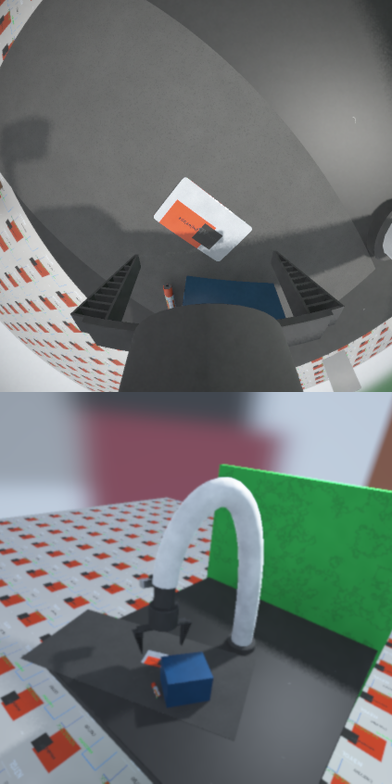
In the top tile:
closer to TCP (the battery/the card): card
